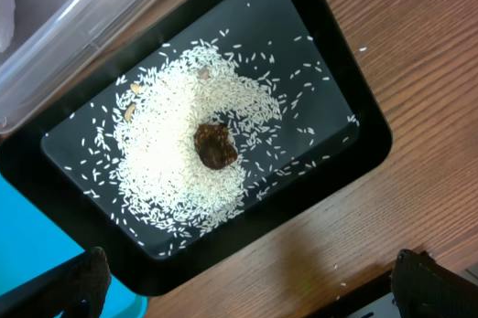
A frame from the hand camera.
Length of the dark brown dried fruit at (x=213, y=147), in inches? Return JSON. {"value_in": 1.6}
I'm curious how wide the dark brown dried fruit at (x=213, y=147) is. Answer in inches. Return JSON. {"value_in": 1.1}
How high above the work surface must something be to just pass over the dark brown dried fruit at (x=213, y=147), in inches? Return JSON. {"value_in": 1.0}
